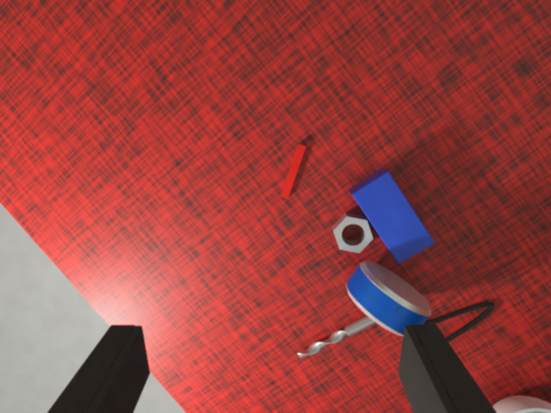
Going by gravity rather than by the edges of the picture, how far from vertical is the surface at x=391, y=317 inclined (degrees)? 87 degrees
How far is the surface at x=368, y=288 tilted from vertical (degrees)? 41 degrees
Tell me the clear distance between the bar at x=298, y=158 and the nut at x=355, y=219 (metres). 0.06 m
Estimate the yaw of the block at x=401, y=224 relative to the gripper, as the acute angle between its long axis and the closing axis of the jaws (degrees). 56 degrees
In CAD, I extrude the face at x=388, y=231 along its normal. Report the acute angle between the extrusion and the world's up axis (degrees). 0 degrees
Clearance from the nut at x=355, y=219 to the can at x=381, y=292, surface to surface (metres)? 0.01 m
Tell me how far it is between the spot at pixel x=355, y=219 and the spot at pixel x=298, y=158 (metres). 0.09 m
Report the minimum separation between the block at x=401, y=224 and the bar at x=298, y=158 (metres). 0.06 m
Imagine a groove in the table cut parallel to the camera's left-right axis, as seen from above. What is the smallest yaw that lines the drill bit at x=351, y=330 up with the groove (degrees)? 33 degrees
